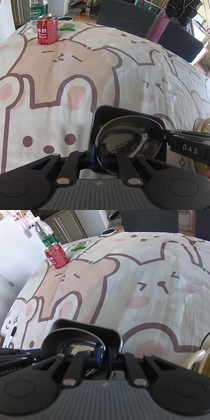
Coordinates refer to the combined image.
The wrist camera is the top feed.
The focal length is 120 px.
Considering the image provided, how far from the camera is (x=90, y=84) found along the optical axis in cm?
26.6

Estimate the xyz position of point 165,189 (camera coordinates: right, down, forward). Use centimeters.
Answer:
(3.3, 4.2, 4.5)

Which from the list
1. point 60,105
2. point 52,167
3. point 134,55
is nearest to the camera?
point 52,167

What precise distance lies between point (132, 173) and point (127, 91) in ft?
0.77

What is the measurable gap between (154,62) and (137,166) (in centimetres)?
39.2

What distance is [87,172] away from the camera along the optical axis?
0.17m

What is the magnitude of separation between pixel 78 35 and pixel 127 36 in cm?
20.4

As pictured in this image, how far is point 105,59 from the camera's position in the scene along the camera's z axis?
12.74 inches

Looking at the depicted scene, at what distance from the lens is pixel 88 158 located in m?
0.09

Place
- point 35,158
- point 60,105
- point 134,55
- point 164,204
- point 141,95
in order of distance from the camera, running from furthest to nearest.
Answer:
point 134,55, point 141,95, point 60,105, point 35,158, point 164,204

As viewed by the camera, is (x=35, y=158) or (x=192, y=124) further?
(x=192, y=124)

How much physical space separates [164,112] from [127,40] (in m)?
0.31

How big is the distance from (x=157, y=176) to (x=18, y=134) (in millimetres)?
226

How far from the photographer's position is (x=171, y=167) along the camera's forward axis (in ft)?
0.21

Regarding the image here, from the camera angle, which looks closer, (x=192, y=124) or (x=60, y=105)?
(x=60, y=105)

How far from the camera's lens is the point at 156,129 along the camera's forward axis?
0.584 feet

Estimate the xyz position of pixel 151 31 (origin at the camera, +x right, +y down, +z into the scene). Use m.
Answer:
(0.721, -1.145, 1.511)

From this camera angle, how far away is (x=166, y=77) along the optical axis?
0.36m

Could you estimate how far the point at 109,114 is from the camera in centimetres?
18.1

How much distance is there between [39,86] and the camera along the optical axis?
234mm

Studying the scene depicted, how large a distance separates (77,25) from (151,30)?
162.1cm

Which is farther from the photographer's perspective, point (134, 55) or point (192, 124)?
point (134, 55)

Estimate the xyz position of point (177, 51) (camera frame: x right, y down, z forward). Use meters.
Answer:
(0.646, -0.489, 0.853)
